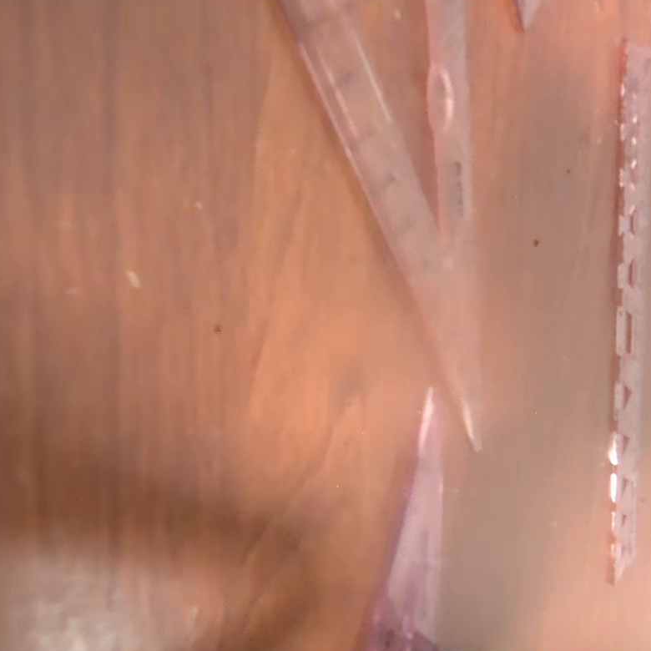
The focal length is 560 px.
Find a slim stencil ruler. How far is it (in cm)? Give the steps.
Location: (632, 307)
Edge pixels: (621, 578), (636, 49)
Span in pixels = √((636 − 621)² + (578 − 49)²) = 529 px
Real span ≈ 20.6 cm
Distance from the camera = focal length × real span / span in pixels = 560 × 20.6 / 529 = 21.8 cm
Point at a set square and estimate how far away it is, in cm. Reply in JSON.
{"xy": [404, 592], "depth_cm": 13.9}
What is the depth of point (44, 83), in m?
0.071
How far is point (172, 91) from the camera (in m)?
0.083
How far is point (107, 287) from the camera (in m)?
0.080
